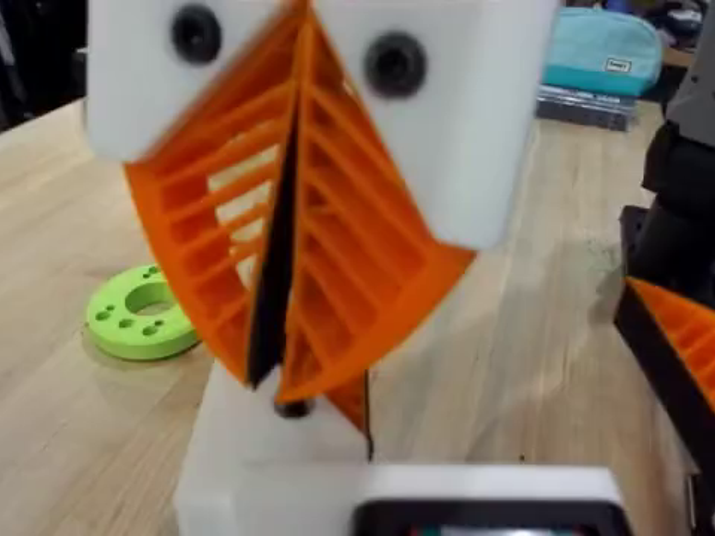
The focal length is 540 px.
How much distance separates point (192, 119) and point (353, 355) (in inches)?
2.61

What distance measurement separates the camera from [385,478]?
10.6cm

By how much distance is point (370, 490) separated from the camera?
4.09 inches

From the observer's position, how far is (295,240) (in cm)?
13.4

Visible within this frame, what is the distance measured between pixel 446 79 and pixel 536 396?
0.314 meters

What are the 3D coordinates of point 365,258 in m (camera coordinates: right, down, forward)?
(0.002, -0.002, 0.125)

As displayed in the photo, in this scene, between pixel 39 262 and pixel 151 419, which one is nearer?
pixel 151 419

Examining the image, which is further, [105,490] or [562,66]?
[562,66]

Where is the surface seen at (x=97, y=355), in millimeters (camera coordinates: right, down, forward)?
(-179, 60, 377)

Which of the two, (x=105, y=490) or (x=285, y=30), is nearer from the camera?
(x=285, y=30)

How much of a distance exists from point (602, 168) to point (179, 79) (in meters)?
0.635

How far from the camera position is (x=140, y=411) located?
34.1 centimetres

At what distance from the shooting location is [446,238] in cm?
11.1

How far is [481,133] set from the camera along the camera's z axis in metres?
0.099

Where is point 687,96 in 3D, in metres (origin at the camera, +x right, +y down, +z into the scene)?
(0.231, -0.120, 0.377)

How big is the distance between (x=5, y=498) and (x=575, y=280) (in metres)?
0.435

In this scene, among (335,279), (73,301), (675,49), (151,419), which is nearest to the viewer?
(335,279)

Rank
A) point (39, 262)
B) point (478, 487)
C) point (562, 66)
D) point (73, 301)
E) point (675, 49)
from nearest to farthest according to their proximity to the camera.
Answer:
point (478, 487) < point (73, 301) < point (39, 262) < point (562, 66) < point (675, 49)

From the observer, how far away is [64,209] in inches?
20.61

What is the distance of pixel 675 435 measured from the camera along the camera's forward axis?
0.346 meters

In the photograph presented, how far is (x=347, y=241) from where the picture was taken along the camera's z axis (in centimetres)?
12.5

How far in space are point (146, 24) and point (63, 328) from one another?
34.4cm

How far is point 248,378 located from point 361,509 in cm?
5.7
